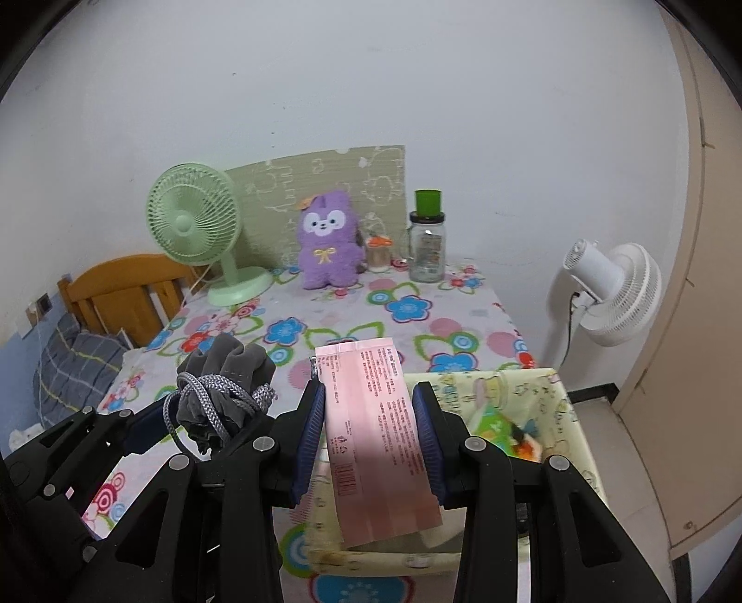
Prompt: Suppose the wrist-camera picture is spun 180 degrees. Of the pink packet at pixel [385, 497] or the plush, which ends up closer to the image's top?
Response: the pink packet

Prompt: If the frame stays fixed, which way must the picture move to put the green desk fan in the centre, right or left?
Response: right

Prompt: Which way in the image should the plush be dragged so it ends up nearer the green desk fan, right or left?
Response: left

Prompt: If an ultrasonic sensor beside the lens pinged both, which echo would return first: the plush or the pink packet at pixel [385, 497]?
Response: the pink packet

